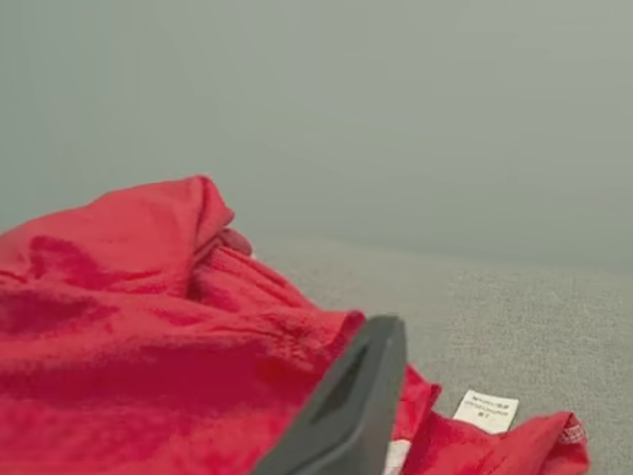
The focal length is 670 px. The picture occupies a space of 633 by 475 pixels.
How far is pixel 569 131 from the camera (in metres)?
0.71

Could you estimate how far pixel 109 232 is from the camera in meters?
0.30

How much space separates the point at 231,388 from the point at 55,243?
0.275 ft

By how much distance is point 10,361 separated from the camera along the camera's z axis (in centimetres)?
24.3

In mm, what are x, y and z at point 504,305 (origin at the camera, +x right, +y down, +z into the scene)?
(115, 41, 407)

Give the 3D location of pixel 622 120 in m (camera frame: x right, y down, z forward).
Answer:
(0.327, -0.133, 0.686)

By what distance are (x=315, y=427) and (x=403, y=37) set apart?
0.69 m

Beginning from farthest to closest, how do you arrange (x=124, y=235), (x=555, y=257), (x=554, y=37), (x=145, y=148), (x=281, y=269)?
(x=145, y=148) > (x=555, y=257) > (x=554, y=37) > (x=281, y=269) > (x=124, y=235)

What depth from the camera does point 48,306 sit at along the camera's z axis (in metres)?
0.25

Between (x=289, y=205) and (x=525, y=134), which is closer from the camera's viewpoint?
(x=525, y=134)

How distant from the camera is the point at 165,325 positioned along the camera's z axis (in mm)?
254

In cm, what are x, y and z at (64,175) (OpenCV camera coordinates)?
(-28.9, -7.1, 92.0)

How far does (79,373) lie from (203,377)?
0.124 feet

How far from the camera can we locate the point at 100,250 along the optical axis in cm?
28.0

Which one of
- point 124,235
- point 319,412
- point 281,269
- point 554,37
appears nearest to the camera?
point 319,412

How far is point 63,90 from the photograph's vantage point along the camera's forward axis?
875 mm

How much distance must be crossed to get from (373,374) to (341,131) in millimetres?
714

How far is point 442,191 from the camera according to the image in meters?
0.78

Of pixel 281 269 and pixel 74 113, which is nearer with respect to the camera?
pixel 281 269

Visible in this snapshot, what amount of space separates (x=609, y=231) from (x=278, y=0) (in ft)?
1.44

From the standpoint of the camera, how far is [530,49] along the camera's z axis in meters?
0.69

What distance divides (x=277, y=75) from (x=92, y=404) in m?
0.59
